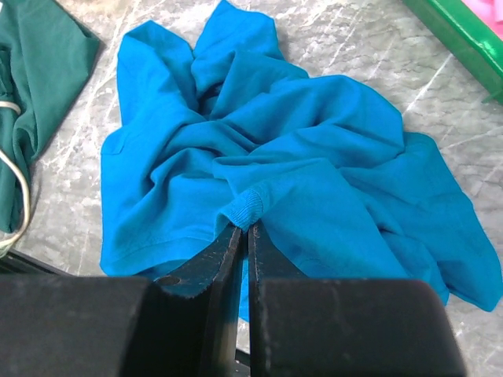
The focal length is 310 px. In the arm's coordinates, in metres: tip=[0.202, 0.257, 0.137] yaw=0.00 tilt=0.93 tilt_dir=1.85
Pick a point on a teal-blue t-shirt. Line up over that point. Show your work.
Teal-blue t-shirt: at (330, 165)
Where the gripper would land: (303, 208)
Gap right in the picture: about 0.033 m
Gap up in the picture: about 0.032 m
Picture right, in the arm's axes = (cos(yaw), sin(yaw)) = (cos(0.00), sin(0.00)) = (1.000, 0.000)
Picture up, in the arm's axes = (-sin(yaw), cos(yaw)) = (0.000, 1.000)
Move = gap right * picture right + gap up * picture up = 0.033 * (1.000, 0.000) + 0.032 * (0.000, 1.000) = (0.033, 0.032) m
New position = tip + move = (0.202, 0.257) + (0.033, 0.032) = (0.235, 0.289) m
Length of the move = sqrt(0.033^2 + 0.032^2) = 0.046 m
Lined up before moving (within 0.02 m)? 0.046 >= 0.02, so no
